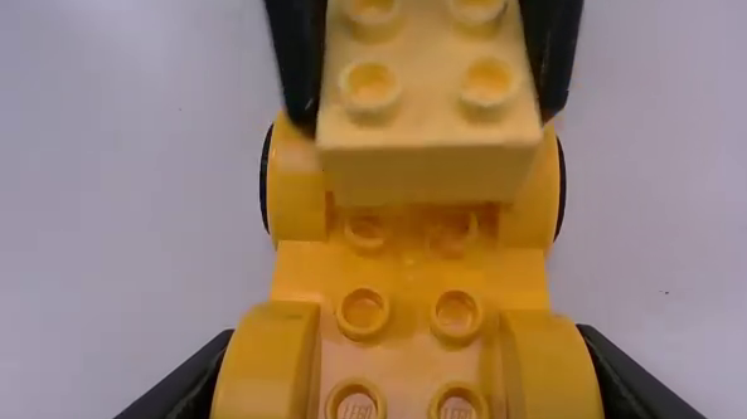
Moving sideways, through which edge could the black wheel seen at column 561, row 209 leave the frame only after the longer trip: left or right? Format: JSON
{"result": "left"}
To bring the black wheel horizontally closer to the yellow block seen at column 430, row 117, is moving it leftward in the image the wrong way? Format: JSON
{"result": "no"}
